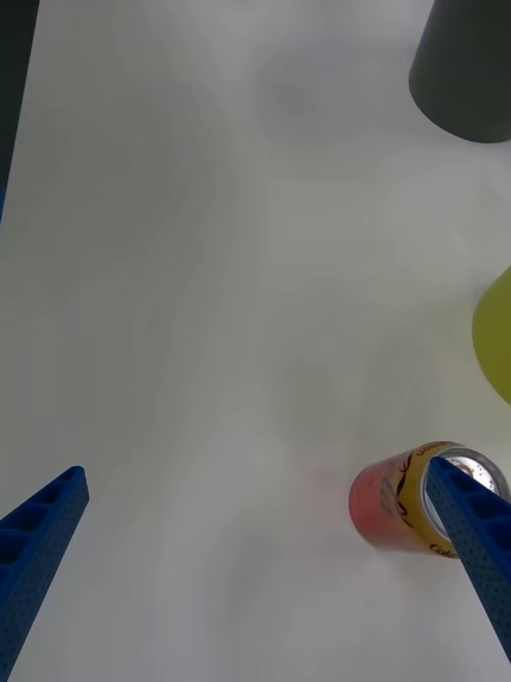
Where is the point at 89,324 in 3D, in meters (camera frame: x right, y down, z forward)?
(-0.137, -0.014, 0.385)

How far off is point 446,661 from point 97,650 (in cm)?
23.9

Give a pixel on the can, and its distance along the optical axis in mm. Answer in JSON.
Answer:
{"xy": [414, 505], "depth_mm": 251}

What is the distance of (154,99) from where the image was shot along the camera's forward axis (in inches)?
19.37

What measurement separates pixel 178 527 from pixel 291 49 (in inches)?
21.21

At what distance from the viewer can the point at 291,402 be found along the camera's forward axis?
380 millimetres

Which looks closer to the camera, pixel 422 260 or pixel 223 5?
pixel 422 260

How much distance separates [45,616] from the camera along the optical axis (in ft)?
0.989

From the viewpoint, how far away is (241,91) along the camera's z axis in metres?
0.511

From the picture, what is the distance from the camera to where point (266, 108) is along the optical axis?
1.661 feet

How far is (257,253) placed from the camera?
0.431 m

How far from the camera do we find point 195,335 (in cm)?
39.0

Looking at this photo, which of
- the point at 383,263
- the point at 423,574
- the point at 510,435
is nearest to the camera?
the point at 423,574

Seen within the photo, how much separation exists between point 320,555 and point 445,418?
156 millimetres

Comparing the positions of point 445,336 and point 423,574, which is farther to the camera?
point 445,336

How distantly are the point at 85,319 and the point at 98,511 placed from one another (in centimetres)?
15.3

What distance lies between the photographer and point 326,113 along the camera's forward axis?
51.8cm

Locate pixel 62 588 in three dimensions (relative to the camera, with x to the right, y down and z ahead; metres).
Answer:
(-0.129, 0.165, 0.308)
